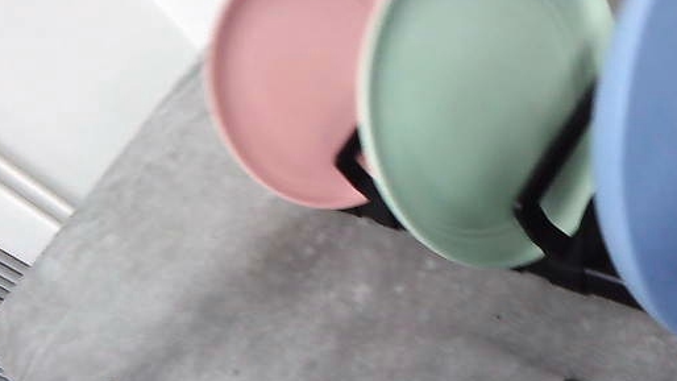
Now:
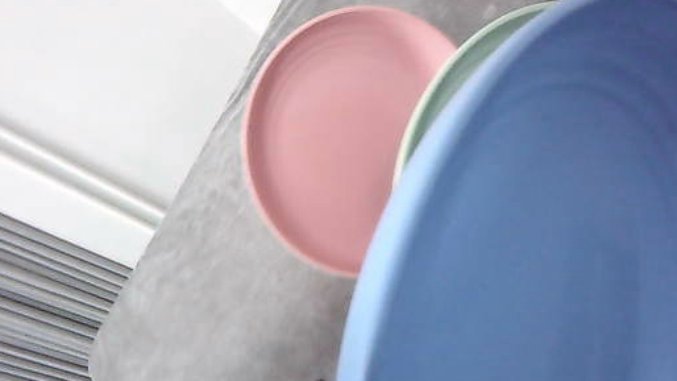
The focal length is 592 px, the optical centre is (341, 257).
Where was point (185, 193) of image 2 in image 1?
[117, 167]
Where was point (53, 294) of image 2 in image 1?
out of view
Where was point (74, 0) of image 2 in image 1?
out of view
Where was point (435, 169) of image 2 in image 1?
moved
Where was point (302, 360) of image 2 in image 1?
[231, 308]
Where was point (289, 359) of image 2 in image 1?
[216, 308]
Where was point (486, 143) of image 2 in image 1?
out of view
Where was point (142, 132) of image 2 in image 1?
[73, 131]
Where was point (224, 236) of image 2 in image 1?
[157, 203]
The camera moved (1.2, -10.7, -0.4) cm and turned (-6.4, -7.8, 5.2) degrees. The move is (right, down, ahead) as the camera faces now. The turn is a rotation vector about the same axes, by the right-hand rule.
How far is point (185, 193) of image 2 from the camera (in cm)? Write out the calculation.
In image 1: (117, 167)
Lens distortion: small
Corrected for the turn = (117, 167) rotated by (6.4, 7.8, -5.2) degrees = (192, 120)
Shift in y = 120 − 193 = -73 px
Pixels from centre = 120 − 257 = -137 px
Depth = (focal length × move down − pixels from centre × move ahead) ÷ shift = (592 × (-10.7) − (-137) × (-0.4)) ÷ (-73) = (-6334.4 − 54.8) ÷ (-73) = -6389.2 ÷ (-73) = 87.5 cm
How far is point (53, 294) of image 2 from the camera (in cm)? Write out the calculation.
In image 1: out of view, so can't triangulate
Depth by eye ≈ 149.5 cm
